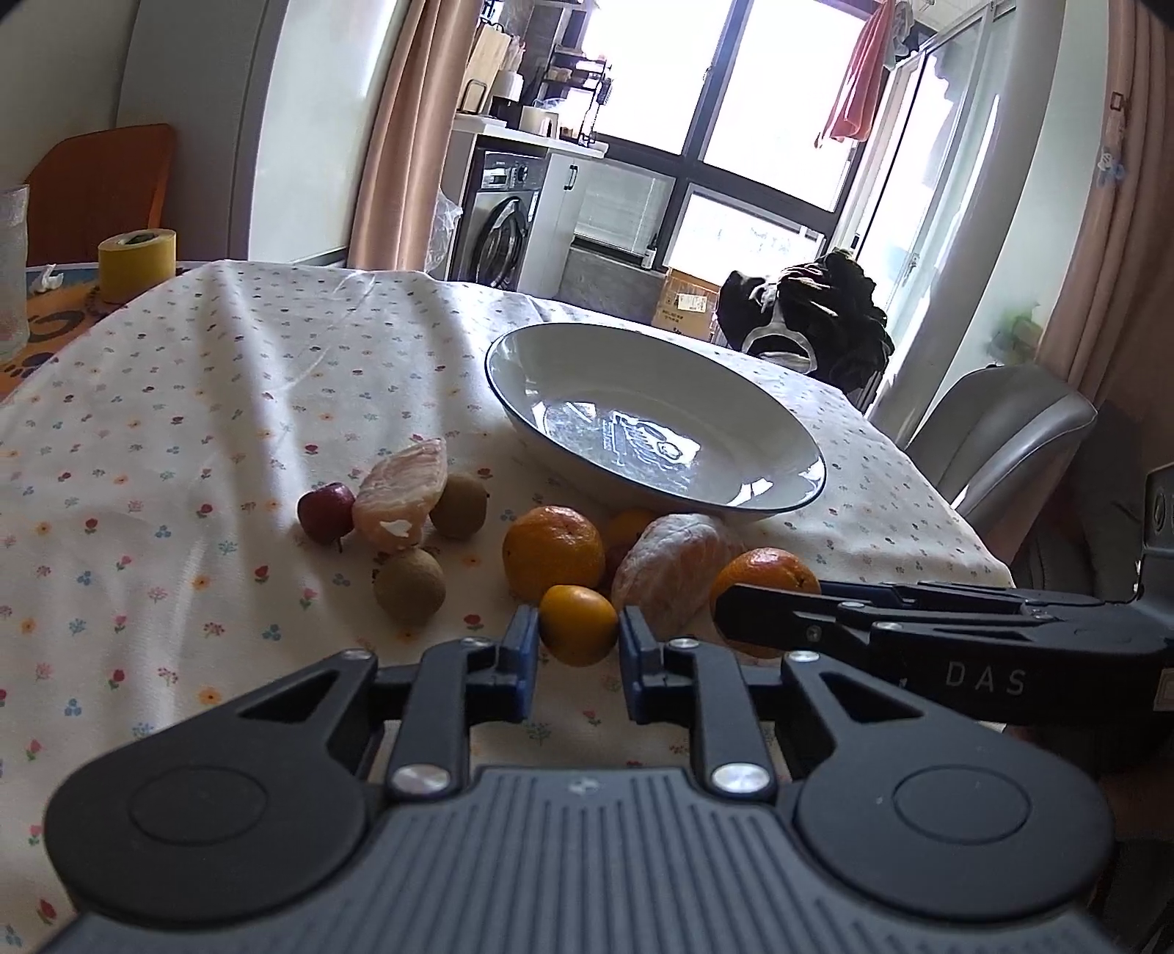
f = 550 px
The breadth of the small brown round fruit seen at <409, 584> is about 0.024 meters.
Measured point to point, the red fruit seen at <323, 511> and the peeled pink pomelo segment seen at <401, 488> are 0.032 meters apart.
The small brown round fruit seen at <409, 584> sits 0.173 meters from the camera.
